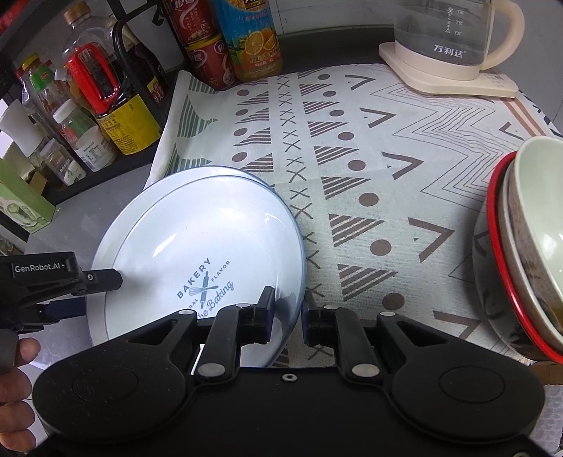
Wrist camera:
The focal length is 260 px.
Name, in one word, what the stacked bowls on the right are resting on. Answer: Cloth
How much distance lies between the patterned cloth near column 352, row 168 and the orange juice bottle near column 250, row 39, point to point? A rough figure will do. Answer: The patterned cloth near column 352, row 168 and the orange juice bottle near column 250, row 39 are 0.24 meters apart.
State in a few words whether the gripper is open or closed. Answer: Mostly closed, around a plate's rim
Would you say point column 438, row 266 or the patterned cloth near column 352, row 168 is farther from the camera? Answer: Of point column 438, row 266 and the patterned cloth near column 352, row 168, the more remote from the camera is the patterned cloth near column 352, row 168.
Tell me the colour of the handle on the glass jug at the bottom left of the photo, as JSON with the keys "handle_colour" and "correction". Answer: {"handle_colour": "cream", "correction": "The glass jug is at the top right, not the bottom left."}
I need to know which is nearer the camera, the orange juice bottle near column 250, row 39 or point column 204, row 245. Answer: Between the orange juice bottle near column 250, row 39 and point column 204, row 245, the one more in the foreground is point column 204, row 245.
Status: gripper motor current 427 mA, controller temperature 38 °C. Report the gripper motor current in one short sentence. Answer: The gripper motor current is 427 mA.
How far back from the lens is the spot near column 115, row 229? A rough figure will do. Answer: Along the camera's viewing axis, the spot near column 115, row 229 is 0.19 meters out.
